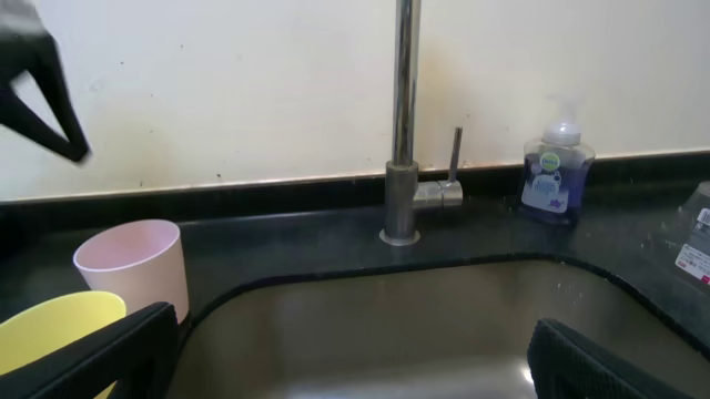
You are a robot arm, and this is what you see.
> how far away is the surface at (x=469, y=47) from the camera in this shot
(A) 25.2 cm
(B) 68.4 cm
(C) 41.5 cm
C
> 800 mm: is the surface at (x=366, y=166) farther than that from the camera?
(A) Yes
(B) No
B
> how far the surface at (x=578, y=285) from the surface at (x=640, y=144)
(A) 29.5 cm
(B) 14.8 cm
A
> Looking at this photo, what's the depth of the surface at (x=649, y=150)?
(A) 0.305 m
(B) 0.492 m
B
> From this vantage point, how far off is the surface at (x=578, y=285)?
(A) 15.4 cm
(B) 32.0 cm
B
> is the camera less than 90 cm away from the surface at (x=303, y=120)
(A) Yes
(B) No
A
